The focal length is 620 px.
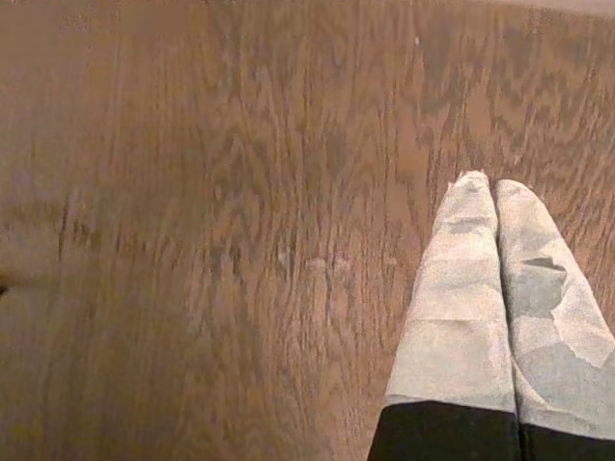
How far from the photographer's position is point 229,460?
25.01 inches

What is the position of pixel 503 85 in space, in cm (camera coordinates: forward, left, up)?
(58.3, -19.1, 14.3)

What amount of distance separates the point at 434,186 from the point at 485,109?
0.297 feet

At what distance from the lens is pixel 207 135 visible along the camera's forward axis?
635 millimetres

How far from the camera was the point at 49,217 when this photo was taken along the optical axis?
0.663m

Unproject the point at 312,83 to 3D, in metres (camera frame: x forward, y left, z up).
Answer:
(0.615, -0.007, 0.143)

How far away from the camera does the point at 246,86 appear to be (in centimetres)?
62.7

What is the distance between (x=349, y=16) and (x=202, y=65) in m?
0.150

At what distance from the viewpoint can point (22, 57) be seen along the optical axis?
0.667 m

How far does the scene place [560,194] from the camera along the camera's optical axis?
0.576 m

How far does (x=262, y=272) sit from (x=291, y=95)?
174mm

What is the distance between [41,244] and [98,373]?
0.138 m

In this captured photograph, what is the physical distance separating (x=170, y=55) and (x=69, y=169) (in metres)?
0.149

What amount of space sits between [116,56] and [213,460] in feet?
1.335

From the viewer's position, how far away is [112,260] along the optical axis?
0.653 m

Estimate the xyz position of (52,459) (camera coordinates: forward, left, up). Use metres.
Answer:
(0.664, 0.243, -0.224)

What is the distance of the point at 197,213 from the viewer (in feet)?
2.090

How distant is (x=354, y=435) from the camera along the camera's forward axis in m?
0.615
